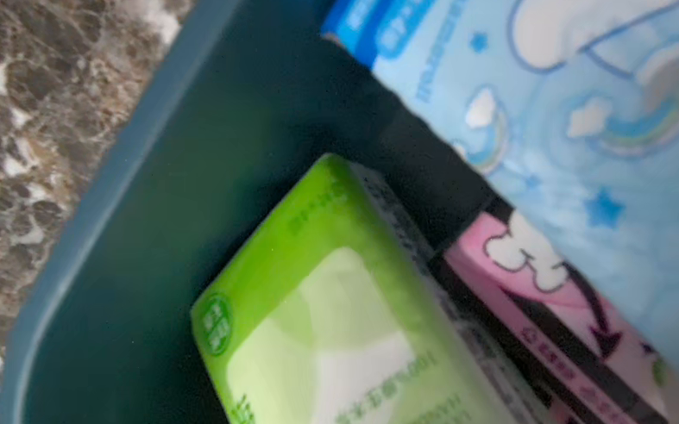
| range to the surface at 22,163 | 6.7 inches |
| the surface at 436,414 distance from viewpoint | 3.6 inches |
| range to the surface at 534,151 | 3.1 inches |
